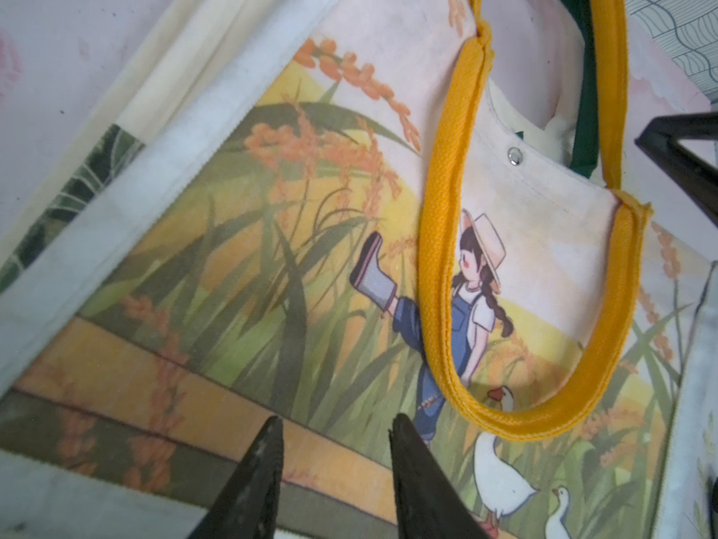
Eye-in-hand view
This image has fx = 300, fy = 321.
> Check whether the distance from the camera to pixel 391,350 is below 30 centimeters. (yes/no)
yes
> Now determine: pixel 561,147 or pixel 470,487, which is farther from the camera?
pixel 561,147
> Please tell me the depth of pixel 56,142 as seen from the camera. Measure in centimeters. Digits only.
10.7
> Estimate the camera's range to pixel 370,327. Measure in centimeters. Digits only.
13.9
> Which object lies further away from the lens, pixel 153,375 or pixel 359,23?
pixel 359,23
